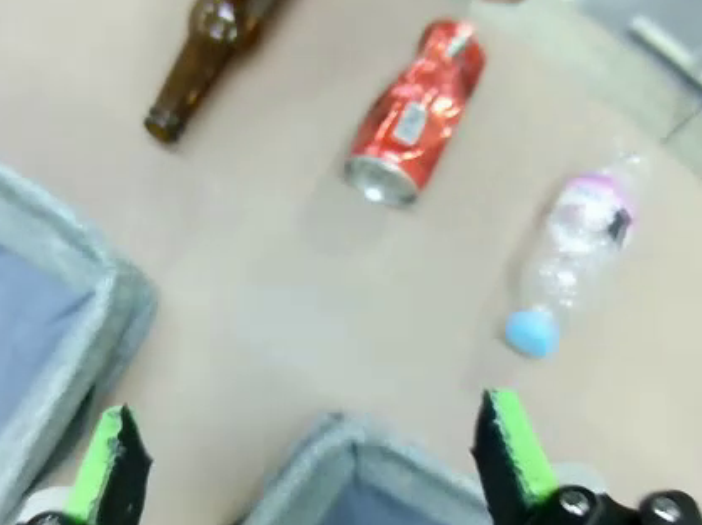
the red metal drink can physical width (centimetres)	5.0
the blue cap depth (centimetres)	35.7
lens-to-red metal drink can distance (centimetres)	36.0
